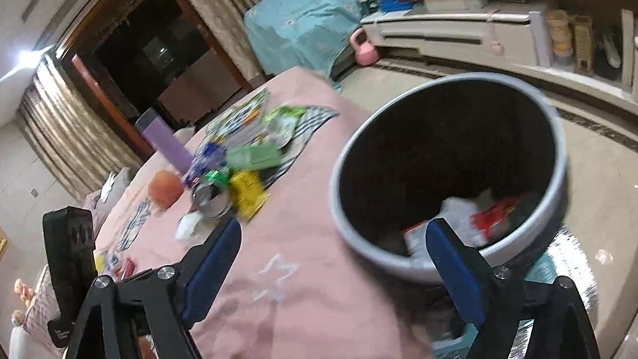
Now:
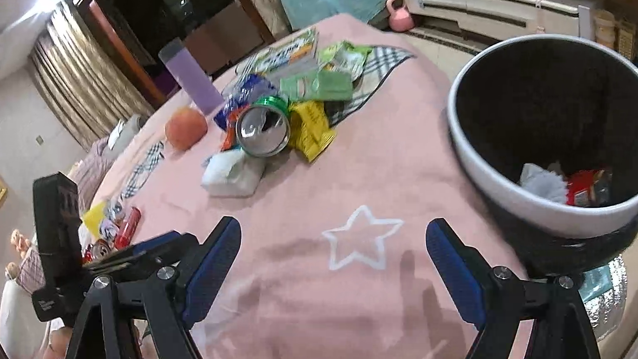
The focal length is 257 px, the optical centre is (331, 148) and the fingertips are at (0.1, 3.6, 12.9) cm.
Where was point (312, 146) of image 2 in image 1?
[249, 208]
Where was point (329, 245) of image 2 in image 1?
[253, 283]
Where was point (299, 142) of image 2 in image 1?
[239, 205]
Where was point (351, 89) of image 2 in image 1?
[280, 155]
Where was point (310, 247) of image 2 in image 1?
[242, 285]
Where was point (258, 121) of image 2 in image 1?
[206, 193]
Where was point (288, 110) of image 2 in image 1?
[228, 182]
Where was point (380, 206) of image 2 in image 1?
[288, 253]
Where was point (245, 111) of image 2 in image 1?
[196, 184]
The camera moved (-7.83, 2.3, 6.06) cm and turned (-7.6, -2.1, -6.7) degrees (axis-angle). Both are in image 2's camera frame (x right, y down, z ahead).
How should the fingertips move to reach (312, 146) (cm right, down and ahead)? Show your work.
In image 1: (249, 208)
Lens distortion: too large to triangulate
Depth ~ 25.3 cm
Right of the camera = (x - centre x) * depth / focal length = (312 - 331) * 25.3 / 257 = -1.9 cm
Down from the camera = (y - centre y) * depth / focal length = (146 - 148) * 25.3 / 257 = -0.2 cm
Offset = (right, down, depth) - fingertips = (-1.9, -0.2, 25.3) - (0.1, 3.6, 12.9) = (-2.0, -3.8, 12.4) cm
Between the fingers? no
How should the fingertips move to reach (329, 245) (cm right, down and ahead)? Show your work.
In image 1: (253, 283)
Lens distortion: too large to triangulate
Depth ~ 17.6 cm
Right of the camera ~ -0.1 cm
Down from the camera ~ 6.9 cm
Offset = (right, down, depth) - fingertips = (-0.1, 6.9, 17.6) - (0.1, 3.6, 12.9) = (-0.2, 3.3, 4.7) cm
Between the fingers? no
